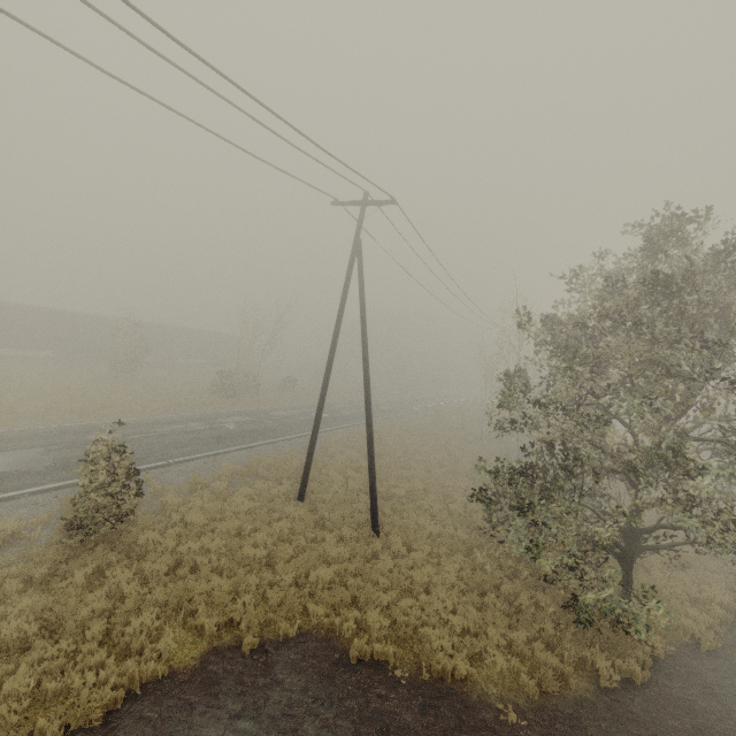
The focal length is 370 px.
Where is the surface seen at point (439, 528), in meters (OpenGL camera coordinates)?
(2.72, -6.07, -13.91)

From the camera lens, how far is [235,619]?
8.27 m

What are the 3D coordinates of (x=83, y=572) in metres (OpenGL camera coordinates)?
(-6.67, -4.78, -8.62)

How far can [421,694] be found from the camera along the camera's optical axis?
7535mm

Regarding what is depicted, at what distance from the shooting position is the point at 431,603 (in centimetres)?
1006

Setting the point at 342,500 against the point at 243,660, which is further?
the point at 342,500

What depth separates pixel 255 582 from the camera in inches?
389

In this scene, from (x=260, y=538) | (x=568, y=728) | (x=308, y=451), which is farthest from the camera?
(x=308, y=451)

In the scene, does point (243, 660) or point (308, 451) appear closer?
point (243, 660)

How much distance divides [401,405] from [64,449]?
3495cm

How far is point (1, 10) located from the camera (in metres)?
5.98

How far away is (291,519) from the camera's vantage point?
1353 cm

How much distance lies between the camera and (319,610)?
346 inches

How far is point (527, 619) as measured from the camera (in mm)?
9992

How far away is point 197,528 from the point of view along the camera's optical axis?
11727 mm

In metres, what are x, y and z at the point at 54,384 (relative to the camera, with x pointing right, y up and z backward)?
(-22.33, -1.19, -26.22)

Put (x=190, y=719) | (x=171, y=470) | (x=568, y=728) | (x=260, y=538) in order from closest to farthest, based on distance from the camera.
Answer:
1. (x=190, y=719)
2. (x=568, y=728)
3. (x=260, y=538)
4. (x=171, y=470)

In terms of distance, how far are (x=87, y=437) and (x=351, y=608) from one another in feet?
50.7

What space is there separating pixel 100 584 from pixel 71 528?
173 cm

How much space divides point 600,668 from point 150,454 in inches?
694

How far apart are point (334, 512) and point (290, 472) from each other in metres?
4.64

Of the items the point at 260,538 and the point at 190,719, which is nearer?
the point at 190,719
